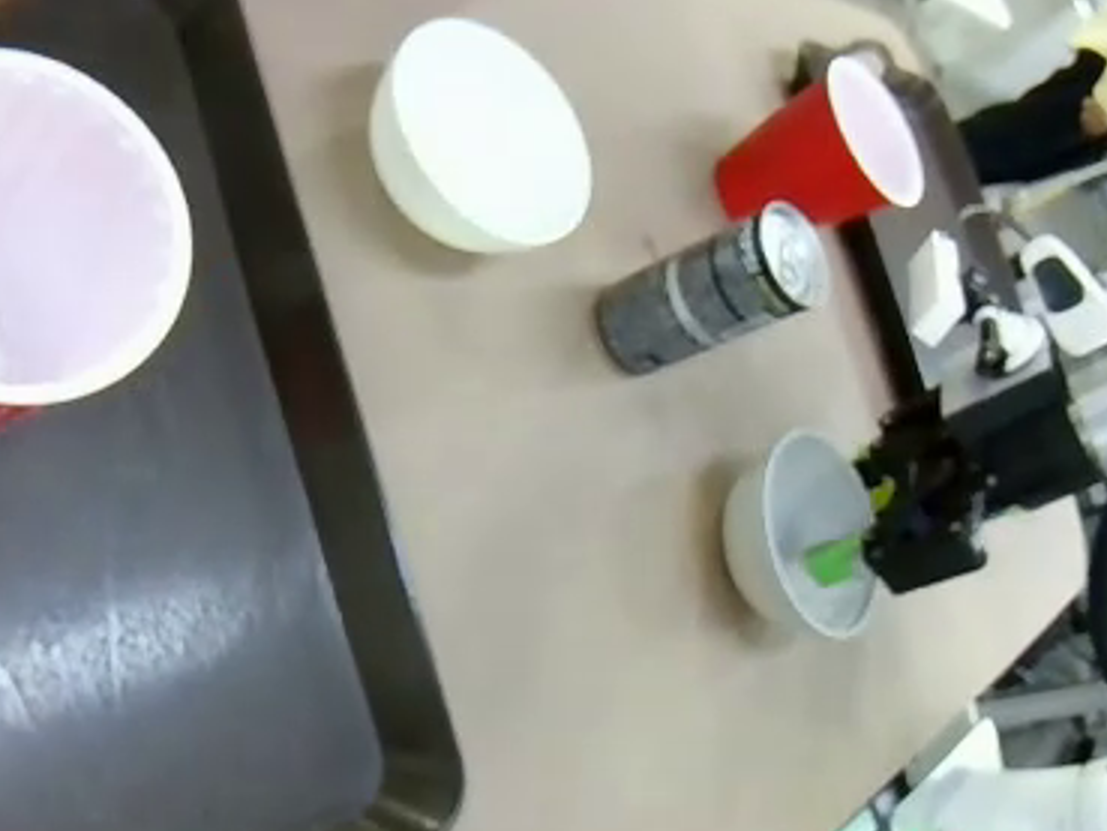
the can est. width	0.05 m
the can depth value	0.49 m
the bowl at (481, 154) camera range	0.50 m
